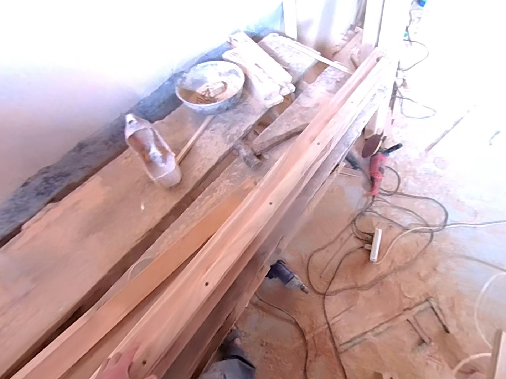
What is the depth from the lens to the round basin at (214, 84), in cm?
103.3
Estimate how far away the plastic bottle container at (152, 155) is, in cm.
79.8
